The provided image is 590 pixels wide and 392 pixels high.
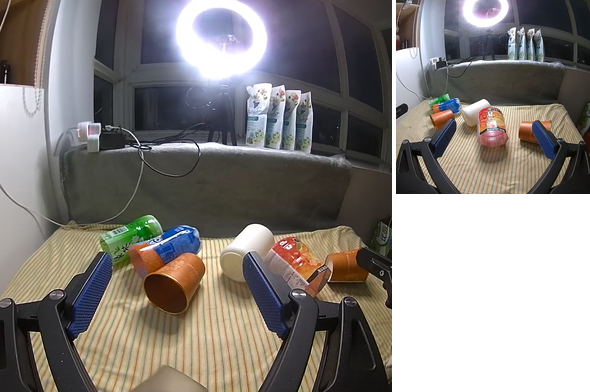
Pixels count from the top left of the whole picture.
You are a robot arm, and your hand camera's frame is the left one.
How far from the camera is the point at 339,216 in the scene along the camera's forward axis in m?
0.535

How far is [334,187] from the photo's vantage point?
1.624 feet

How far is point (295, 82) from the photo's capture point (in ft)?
3.533

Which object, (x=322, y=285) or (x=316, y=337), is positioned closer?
(x=316, y=337)

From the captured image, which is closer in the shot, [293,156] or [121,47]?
[293,156]

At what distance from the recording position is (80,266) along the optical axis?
0.318 metres

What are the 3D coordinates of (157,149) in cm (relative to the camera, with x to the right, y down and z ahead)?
(-8.9, -10.8, 45.0)

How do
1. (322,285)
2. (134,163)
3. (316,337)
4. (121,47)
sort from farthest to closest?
(121,47) → (134,163) → (322,285) → (316,337)

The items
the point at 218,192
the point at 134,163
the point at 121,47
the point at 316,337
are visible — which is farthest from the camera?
the point at 121,47

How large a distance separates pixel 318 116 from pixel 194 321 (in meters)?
1.507

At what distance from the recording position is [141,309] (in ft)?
0.828

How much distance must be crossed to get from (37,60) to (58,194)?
402 millimetres

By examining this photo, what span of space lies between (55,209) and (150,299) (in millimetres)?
431

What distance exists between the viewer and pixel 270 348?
0.189 metres

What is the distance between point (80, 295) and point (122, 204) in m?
0.434

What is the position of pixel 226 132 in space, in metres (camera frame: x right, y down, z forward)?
(0.088, -0.178, 0.530)

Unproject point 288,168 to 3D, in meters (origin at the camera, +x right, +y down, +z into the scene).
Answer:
(0.239, -0.071, 0.473)

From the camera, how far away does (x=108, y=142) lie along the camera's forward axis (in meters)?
0.446

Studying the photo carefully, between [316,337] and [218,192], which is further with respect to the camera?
[218,192]

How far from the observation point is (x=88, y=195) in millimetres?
468

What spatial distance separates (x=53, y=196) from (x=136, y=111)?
86.9 cm

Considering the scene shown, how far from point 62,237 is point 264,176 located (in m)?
0.521

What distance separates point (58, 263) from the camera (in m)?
0.313
